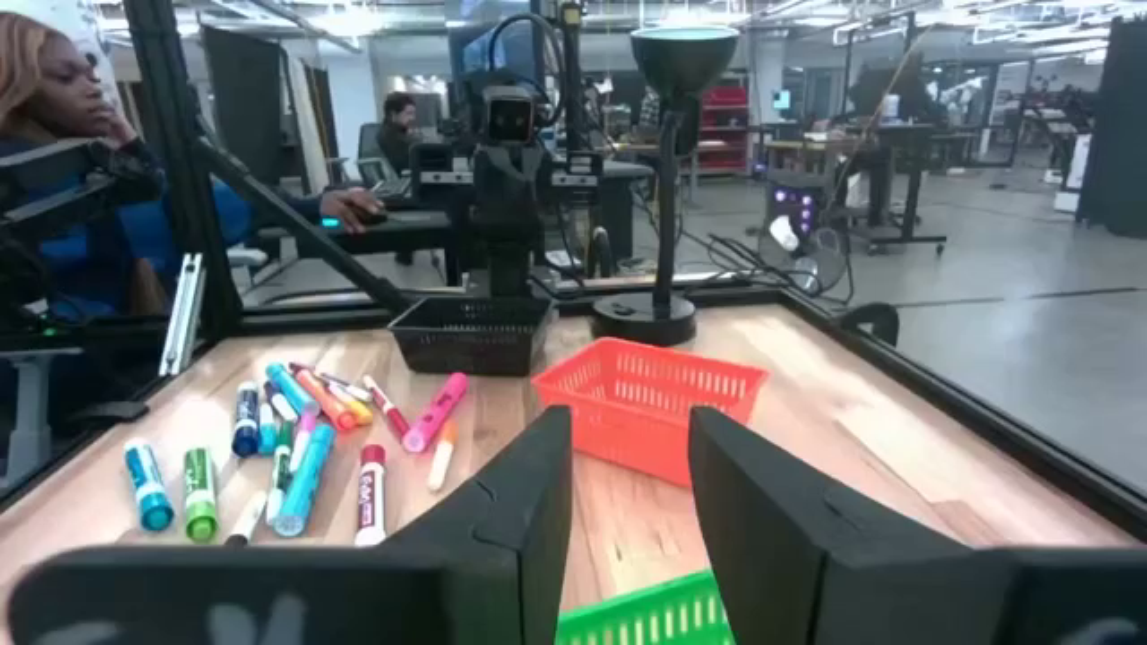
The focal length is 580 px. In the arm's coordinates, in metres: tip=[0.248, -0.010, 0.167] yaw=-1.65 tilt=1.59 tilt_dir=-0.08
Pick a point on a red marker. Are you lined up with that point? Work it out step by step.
Red marker: pixel (391, 412)
Spot straight below the gripper: below the image
Offset right in the image ≈ -0.166 m
Offset up in the image ≈ 0.354 m
Image right, in the arm's axes = (cos(yaw), sin(yaw)) = (cos(-1.65), sin(-1.65)) = (-0.079, -0.997)
Image up, in the arm's axes = (-sin(yaw), cos(yaw)) = (0.997, -0.079)
Move = offset right × image right + offset up × image up = -0.166 × (-0.079, -0.997) + 0.354 × (0.997, -0.079) = (0.366, 0.138) m
Goal = tip + move = (0.248, -0.010) + (0.366, 0.138) = (0.614, 0.128) m
Distance to move = √(0.366² + 0.138²) = 0.391 m
Lined up (within 0.02 m)? 0.391 ≥ 0.02, so no
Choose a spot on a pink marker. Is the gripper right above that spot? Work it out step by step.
Pink marker: pixel (420, 436)
Spot straight below the gripper: below the image
Offset right in the image ≈ -0.129 m
Offset up in the image ≈ 0.307 m
Image right, in the arm's axes = (cos(yaw), sin(yaw)) = (cos(-1.65), sin(-1.65)) = (-0.079, -0.997)
Image up, in the arm's axes = (-sin(yaw), cos(yaw)) = (0.997, -0.079)
Move = offset right × image right + offset up × image up = -0.129 × (-0.079, -0.997) + 0.307 × (0.997, -0.079) = (0.316, 0.104) m
Goal = tip + move = (0.248, -0.010) + (0.316, 0.104) = (0.564, 0.094) m
Distance to move = √(0.316² + 0.104²) = 0.333 m
Lined up (within 0.02 m)? 0.333 ≥ 0.02, so no
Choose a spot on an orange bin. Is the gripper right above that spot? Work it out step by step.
Orange bin: pixel (631, 386)
Spot straight below the gripper: below the image
Offset right in the image ≈ 0.043 m
Offset up in the image ≈ 0.378 m
Image right, in the arm's axes = (cos(yaw), sin(yaw)) = (cos(-1.65), sin(-1.65)) = (-0.079, -0.997)
Image up, in the arm's axes = (-sin(yaw), cos(yaw)) = (0.997, -0.079)
Move = offset right × image right + offset up × image up = 0.043 × (-0.079, -0.997) + 0.378 × (0.997, -0.079) = (0.373, -0.073) m
Goal = tip + move = (0.248, -0.010) + (0.373, -0.073) = (0.621, -0.083) m
Distance to move = √(0.373² + (-0.073)²) = 0.380 m
Lined up (within 0.02 m)? 0.380 ≥ 0.02, so no
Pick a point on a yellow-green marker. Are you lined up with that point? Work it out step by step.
Yellow-green marker: pixel (198, 459)
Spot straight below the gripper: below the image
Offset right in the image ≈ -0.282 m
Offset up in the image ≈ 0.269 m
Image right, in the arm's axes = (cos(yaw), sin(yaw)) = (cos(-1.65), sin(-1.65)) = (-0.079, -0.997)
Image up, in the arm's axes = (-sin(yaw), cos(yaw)) = (0.997, -0.079)
Move = offset right × image right + offset up × image up = -0.282 × (-0.079, -0.997) + 0.269 × (0.997, -0.079) = (0.290, 0.260) m
Goal = tip + move = (0.248, -0.010) + (0.290, 0.260) = (0.538, 0.250) m
Distance to move = √(0.290² + 0.260²) = 0.389 m
Lined up (within 0.02 m)? 0.389 ≥ 0.02, so no
